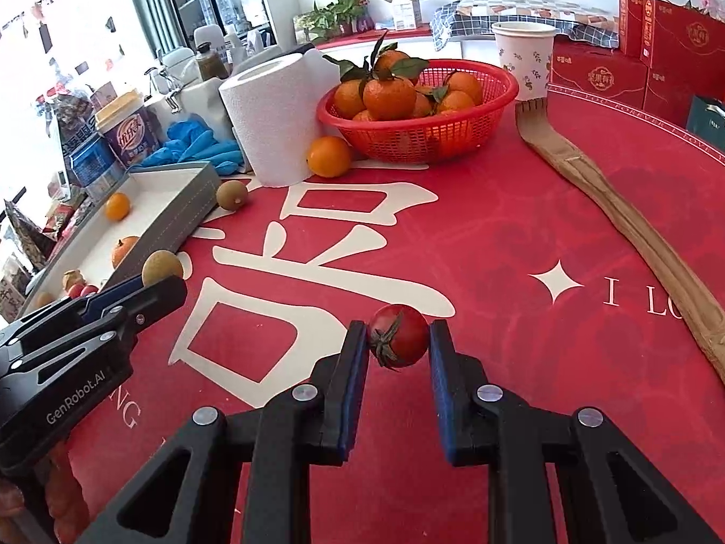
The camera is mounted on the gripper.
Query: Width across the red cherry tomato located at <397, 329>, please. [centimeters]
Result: About 2.1cm, judging by the image.
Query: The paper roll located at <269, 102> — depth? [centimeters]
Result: The paper roll located at <269, 102> sits about 22.0cm away.
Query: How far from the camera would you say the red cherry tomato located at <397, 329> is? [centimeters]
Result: Looks like 10.5cm.
